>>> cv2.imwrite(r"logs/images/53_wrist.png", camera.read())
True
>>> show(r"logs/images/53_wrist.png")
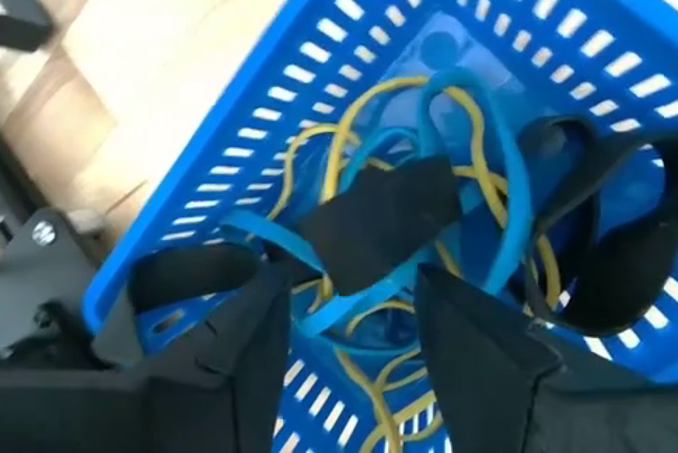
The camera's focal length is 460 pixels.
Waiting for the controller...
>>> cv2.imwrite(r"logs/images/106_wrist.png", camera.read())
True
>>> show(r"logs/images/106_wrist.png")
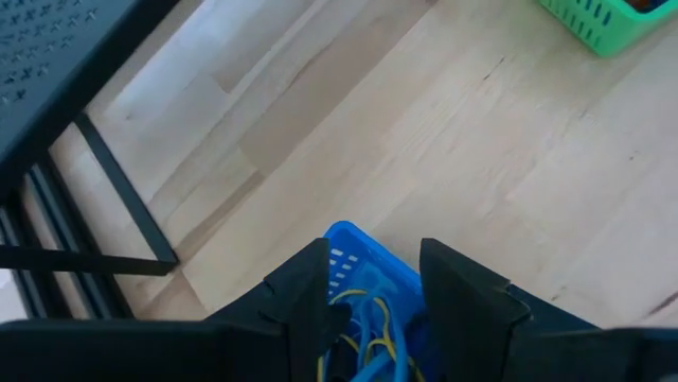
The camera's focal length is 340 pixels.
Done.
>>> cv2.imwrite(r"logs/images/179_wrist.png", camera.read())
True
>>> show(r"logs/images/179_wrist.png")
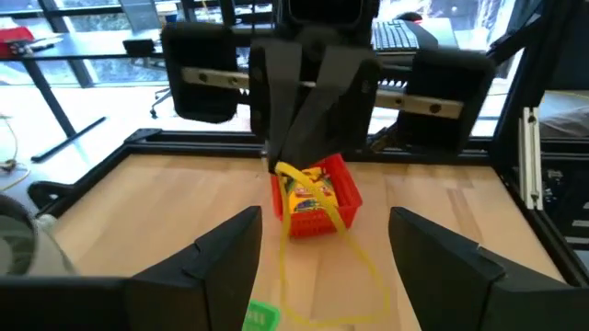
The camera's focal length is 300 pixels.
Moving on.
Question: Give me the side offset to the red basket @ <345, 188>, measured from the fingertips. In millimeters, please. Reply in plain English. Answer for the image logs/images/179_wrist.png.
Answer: The side offset from the fingertips to the red basket @ <345, 188> works out to 58 millimeters to the right.

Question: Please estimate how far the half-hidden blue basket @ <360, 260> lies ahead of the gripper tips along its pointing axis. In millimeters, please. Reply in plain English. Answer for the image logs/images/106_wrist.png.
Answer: The along-axis distance from the fingertips to the half-hidden blue basket @ <360, 260> works out to 108 millimeters.

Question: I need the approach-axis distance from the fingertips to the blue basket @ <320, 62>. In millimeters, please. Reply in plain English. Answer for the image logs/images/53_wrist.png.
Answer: Along the gripper's pointing direction, the blue basket @ <320, 62> lies ahead of the fingertips by 33 millimeters.

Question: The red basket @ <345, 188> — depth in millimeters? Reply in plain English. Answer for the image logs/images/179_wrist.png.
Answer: Relative to the camera, the red basket @ <345, 188> sits at a depth of 428 millimeters.

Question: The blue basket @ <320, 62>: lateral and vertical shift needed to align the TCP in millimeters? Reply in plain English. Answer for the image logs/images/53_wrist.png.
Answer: Lining the jaws up with the blue basket @ <320, 62> requires a translation of 7 millimeters to the left and 50 millimeters up.

